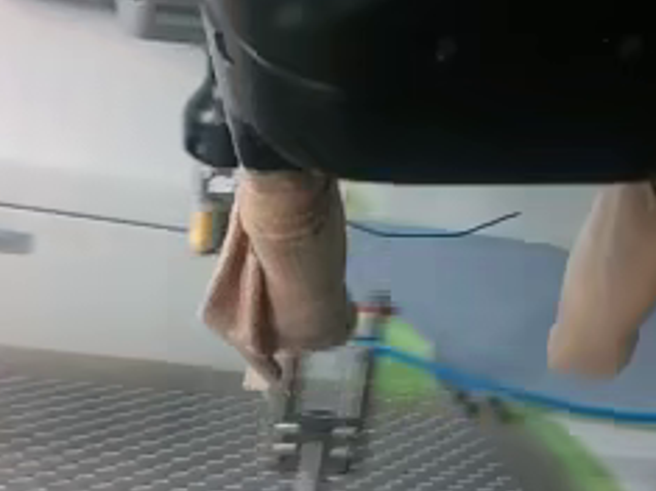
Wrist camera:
Along the viewing direction, how far away is the spot at pixel [224, 383], in centimeters? Use a full sentence.
Seen from the camera, the spot at pixel [224, 383] lies at a depth of 65.5 centimeters.
Not the pixel distance, the real one: how far is the spot at pixel [333, 464] from the spot at pixel [328, 447], in centimeters? Use a full sentence.
In the real scene, the spot at pixel [333, 464] and the spot at pixel [328, 447] are separated by 0.7 centimeters, point to point.
Quick check: how far is the spot at pixel [632, 484] from the spot at pixel [143, 101], in centimeters? Use a full sentence.
The estimated distance from the spot at pixel [143, 101] to the spot at pixel [632, 484] is 96.5 centimeters.
What distance is the spot at pixel [383, 325] from the camera at, in centimeters? Use a full sentence.
From the viewpoint of this photo, the spot at pixel [383, 325] is 28.0 centimeters away.
Please estimate how far the spot at pixel [224, 383] lies from the spot at pixel [537, 391]. (Unit: centimeters) Use a full sentence.
A straight line from the spot at pixel [224, 383] to the spot at pixel [537, 391] would be 29.9 centimeters long.
Tell which is farther away: the spot at pixel [632, 484] or the spot at pixel [333, 464]. Use a full sentence.
Checking the spot at pixel [632, 484] against the spot at pixel [333, 464], the farther from the camera turns out to be the spot at pixel [632, 484].
Who is nearer to the camera, the spot at pixel [143, 101] or the spot at pixel [537, 391]? Use a full sentence.
Between the spot at pixel [143, 101] and the spot at pixel [537, 391], the one closer to the camera is the spot at pixel [537, 391].
In this picture, how far from the camera is the spot at pixel [328, 447], in centimeters? Use a full sentence.
The spot at pixel [328, 447] is at a depth of 28.5 centimeters.
